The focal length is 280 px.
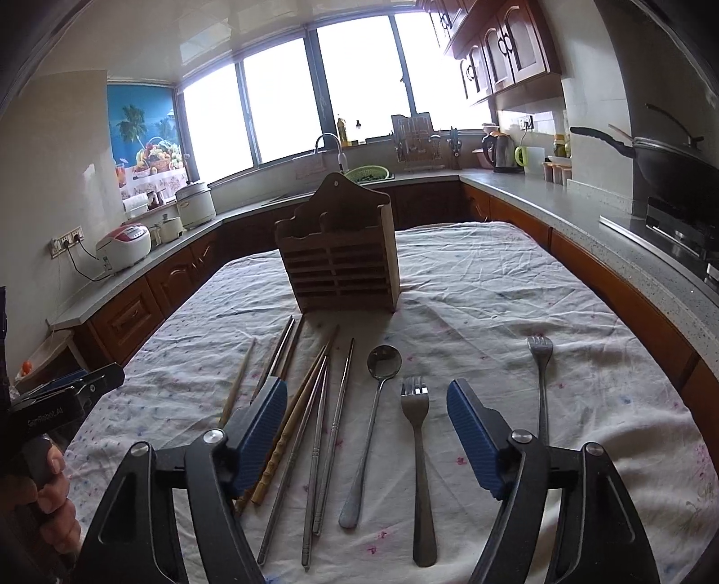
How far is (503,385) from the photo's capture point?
22.4 centimetres

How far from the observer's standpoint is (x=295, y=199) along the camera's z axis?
1.42 m

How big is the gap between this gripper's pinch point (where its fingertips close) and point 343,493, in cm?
10.6

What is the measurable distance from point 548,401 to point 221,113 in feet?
9.08

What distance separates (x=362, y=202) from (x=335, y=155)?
1696 mm

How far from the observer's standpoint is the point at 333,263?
0.35 metres

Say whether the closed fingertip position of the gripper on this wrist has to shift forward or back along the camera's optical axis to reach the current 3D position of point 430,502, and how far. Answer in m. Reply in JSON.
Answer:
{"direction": "forward", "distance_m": 0.021}

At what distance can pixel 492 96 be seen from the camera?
3.526 feet

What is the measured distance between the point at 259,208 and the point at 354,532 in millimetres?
1636

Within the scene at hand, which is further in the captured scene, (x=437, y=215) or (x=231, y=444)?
(x=437, y=215)

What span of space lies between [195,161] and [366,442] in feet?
9.13

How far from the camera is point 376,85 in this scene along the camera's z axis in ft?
5.29

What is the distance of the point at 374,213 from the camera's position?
1.169 ft

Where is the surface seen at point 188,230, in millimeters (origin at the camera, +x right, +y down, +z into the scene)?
(-1201, -526, 1543)

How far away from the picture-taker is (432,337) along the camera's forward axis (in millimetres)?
305

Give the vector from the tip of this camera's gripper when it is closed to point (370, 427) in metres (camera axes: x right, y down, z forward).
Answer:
(0.003, 0.063, 0.087)

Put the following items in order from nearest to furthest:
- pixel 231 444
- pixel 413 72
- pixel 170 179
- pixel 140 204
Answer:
pixel 231 444 < pixel 140 204 < pixel 413 72 < pixel 170 179

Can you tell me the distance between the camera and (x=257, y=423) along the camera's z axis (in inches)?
3.12

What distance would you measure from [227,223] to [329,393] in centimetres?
162.5

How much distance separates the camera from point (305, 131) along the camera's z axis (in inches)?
72.96

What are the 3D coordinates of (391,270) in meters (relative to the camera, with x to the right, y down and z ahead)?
(0.033, -0.049, 0.354)

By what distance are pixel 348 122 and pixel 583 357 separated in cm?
205.6

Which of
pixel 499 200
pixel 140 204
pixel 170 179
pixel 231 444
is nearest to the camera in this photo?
pixel 231 444

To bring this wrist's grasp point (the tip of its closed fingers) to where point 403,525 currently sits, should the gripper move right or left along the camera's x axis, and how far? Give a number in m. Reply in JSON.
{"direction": "right", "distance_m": 0.024}

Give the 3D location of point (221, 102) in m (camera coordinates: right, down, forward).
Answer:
(-1.270, -1.811, 1.680)

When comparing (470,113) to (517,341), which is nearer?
(517,341)

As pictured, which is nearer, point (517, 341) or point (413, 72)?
point (517, 341)
